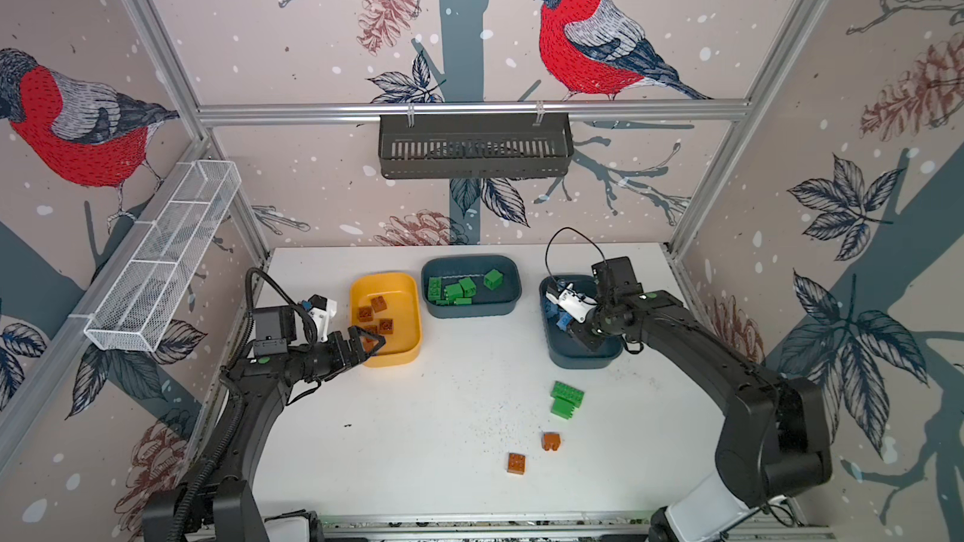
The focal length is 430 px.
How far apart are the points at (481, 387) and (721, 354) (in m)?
0.525
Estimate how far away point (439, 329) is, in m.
1.085
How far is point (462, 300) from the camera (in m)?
1.103
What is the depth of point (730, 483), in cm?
49.4
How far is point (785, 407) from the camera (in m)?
0.502
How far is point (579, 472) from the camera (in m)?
0.849
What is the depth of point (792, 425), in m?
0.496
